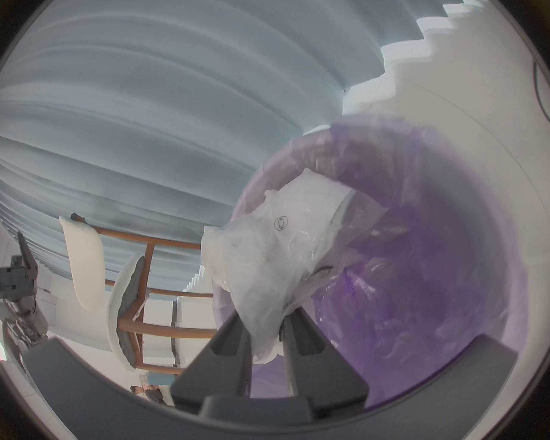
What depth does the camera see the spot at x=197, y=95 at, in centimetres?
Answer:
27.6 centimetres
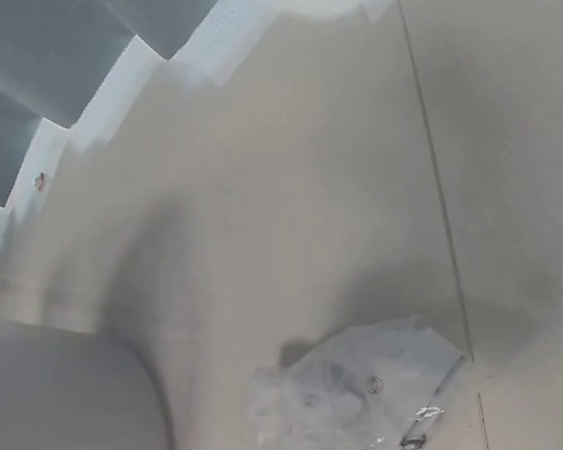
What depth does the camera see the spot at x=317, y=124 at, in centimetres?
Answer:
29.9 centimetres
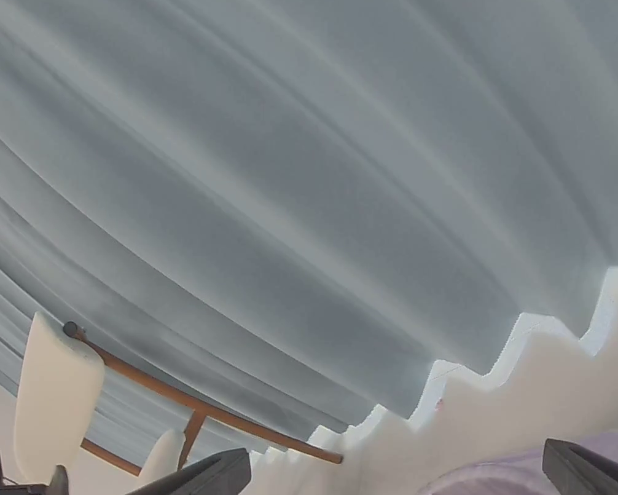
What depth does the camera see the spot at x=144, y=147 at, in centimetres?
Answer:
52.4 centimetres
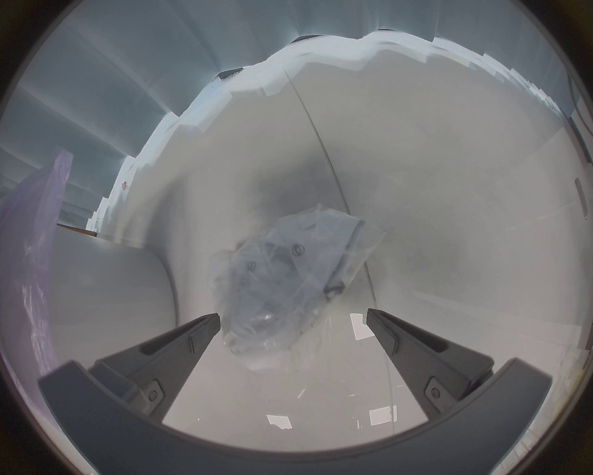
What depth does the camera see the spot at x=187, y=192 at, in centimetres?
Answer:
22.0 centimetres
